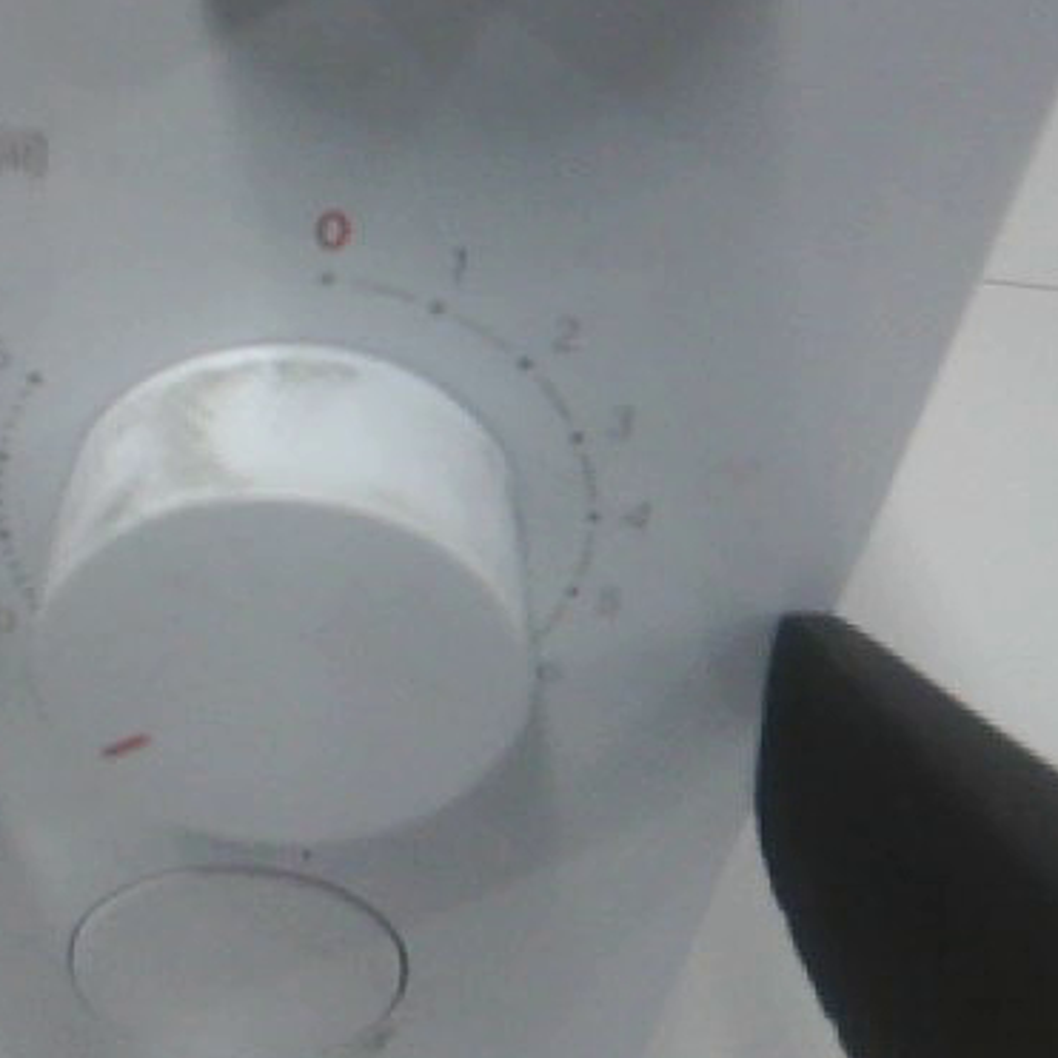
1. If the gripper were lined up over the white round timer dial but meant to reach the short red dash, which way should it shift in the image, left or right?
left
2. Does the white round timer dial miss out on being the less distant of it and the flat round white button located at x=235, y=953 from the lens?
no
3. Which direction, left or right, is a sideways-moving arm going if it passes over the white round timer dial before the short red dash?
left
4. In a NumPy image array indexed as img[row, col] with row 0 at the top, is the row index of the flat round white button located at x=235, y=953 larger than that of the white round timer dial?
yes
